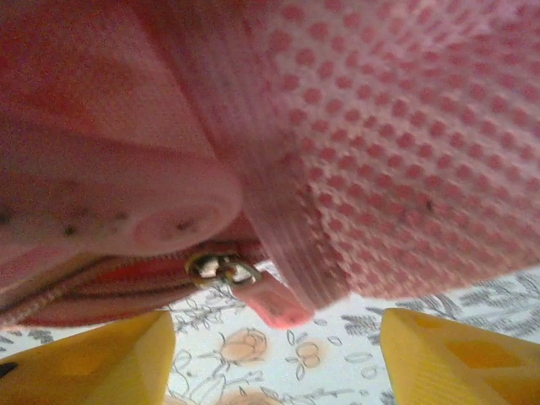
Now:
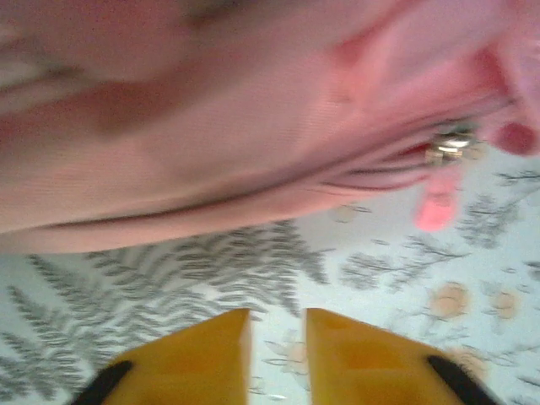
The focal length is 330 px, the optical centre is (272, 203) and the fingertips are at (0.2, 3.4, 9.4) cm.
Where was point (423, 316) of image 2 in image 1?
[215, 359]
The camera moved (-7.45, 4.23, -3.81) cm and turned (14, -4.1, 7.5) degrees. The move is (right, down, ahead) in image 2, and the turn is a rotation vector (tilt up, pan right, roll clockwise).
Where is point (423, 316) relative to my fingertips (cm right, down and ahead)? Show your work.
Same point in image 1: (215, 359)
Lens distortion: small
With the camera's turn undone = (215, 359) rotated by (-14, 4.1, -7.5) degrees = (261, 477)
Shift in x = 261 - 423 = -162 px
Pixels from centre = 261 - 272 = -11 px
Depth = (focal length * move right - pixels from centre * move ahead) / shift = (330 * (-7.45) - (-11) * (-3.81)) / (-162) = (-2458.5 - 41.91) / (-162) = -2500.41 / (-162) = 15.4 cm
Right of the camera = (x - centre x) * depth / focal length = (423 - 272) * 15.4 / 330 = 7.0 cm
Down from the camera = (y - centre y) * depth / focal length = (316 - 203) * 15.4 / 330 = 5.3 cm
From the fingertips = (right, down, depth) - fingertips = (7.0, 5.3, 15.4) - (0.2, 3.4, 9.4) = (6.8, 1.9, 6.0) cm
If I closed now, would that point be between the fingertips? no
